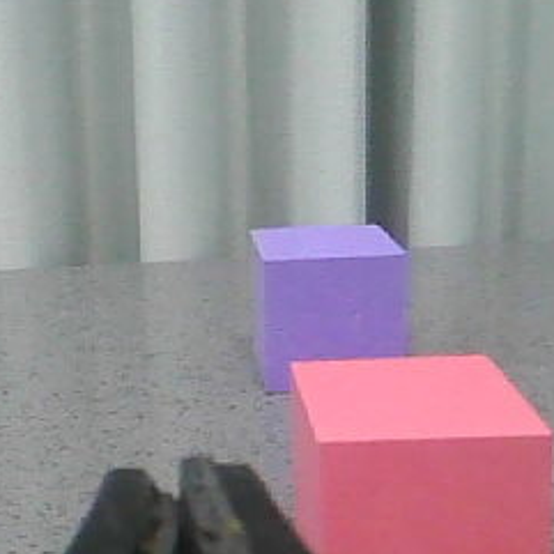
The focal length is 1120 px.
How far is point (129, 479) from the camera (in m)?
0.12
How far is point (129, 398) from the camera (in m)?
0.49
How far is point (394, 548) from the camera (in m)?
0.30
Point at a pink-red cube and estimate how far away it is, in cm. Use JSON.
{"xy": [424, 499], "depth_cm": 29.1}
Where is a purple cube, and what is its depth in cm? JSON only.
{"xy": [332, 304], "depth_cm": 47.8}
